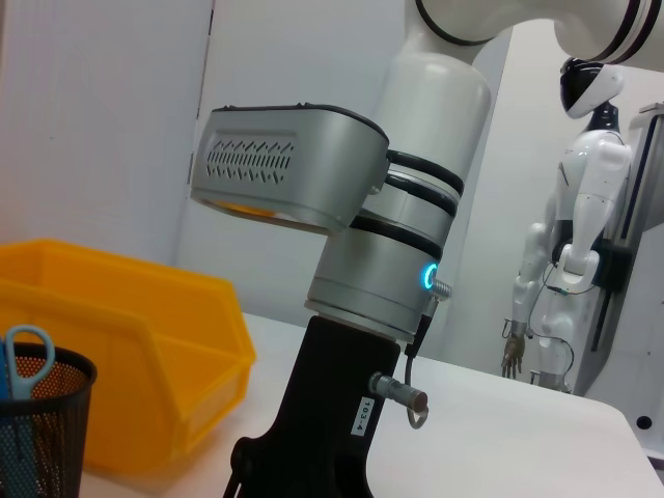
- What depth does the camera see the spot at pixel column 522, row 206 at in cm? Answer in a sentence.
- Its depth is about 272.8 centimetres.
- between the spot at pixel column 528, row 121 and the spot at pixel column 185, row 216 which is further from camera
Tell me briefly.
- The spot at pixel column 528, row 121.
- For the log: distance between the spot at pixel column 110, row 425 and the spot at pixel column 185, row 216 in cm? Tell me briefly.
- 53.9 centimetres or so.
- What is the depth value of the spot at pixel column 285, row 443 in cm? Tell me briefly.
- Around 34.3 centimetres.
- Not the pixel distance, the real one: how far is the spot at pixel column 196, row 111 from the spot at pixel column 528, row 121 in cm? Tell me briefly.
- Straight line: 208.7 centimetres.
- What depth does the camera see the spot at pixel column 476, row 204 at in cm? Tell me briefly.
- Somewhere near 277.4 centimetres.
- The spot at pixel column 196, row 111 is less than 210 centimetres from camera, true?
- Yes
